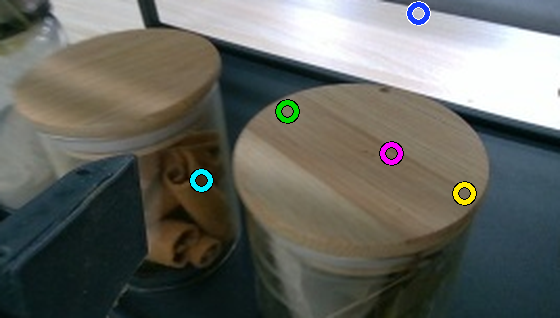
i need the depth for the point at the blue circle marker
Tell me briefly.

50.7 centimeters, roughly.

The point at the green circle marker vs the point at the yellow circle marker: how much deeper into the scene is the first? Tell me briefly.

The point at the green circle marker sits 4.1 centimeters further back.

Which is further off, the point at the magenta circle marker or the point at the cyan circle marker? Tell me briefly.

That would be the point at the cyan circle marker.

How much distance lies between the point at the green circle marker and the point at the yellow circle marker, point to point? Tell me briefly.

Best guess: 7.6 centimeters.

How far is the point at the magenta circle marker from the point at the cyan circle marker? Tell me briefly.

It comes to 9.3 centimeters.

